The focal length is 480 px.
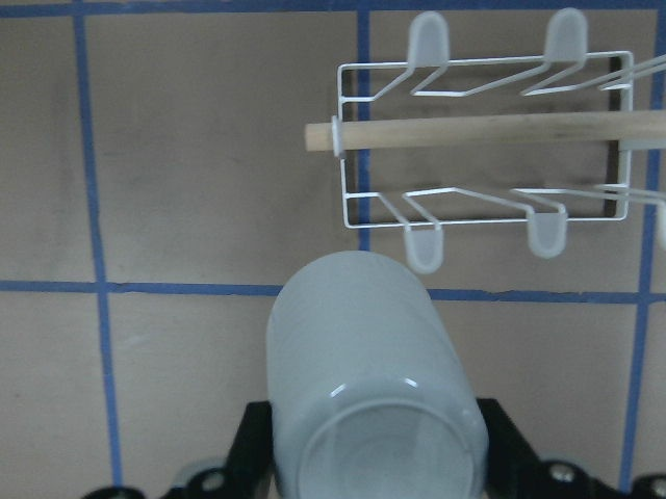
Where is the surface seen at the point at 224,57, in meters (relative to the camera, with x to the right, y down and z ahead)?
(-0.092, -0.160, 0.403)

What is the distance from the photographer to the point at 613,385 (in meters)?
0.421

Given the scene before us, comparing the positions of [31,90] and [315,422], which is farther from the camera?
[31,90]

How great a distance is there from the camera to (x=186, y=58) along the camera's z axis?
40.5 cm

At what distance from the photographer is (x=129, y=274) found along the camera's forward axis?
43.6 centimetres

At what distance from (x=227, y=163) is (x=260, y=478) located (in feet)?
1.073

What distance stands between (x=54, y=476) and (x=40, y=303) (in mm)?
176

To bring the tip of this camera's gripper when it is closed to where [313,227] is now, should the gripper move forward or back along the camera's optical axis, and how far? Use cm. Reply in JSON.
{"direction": "forward", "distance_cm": 25.9}

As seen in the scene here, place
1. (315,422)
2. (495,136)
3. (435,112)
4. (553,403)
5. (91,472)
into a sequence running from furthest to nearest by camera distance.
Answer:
(91,472), (553,403), (435,112), (495,136), (315,422)

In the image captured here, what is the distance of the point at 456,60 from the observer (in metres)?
0.390

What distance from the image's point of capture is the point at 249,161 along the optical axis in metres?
0.415

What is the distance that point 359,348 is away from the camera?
0.428 feet

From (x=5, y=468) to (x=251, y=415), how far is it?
1.573ft

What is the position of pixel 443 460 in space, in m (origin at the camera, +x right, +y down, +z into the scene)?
(0.027, 0.053, 0.122)

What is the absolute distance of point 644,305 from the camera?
410mm

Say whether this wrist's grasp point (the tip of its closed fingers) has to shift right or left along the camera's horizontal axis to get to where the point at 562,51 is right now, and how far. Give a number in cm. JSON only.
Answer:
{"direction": "right", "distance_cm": 10.0}

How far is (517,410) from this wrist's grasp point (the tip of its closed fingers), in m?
0.322

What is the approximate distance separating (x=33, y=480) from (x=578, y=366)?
52.8 centimetres

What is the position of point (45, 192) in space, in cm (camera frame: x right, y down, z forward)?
(-25.8, -5.1, 43.0)

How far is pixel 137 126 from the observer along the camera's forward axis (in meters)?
0.416

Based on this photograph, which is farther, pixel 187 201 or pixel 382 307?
pixel 187 201

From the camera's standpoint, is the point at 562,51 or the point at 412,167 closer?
the point at 562,51

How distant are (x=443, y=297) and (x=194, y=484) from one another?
339 millimetres

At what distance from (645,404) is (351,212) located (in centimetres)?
30.8

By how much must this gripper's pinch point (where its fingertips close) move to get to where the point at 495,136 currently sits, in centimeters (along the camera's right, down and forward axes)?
(6.4, -11.1, 6.9)

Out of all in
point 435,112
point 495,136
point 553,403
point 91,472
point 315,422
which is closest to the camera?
point 315,422

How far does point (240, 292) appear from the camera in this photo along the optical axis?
43.2 centimetres
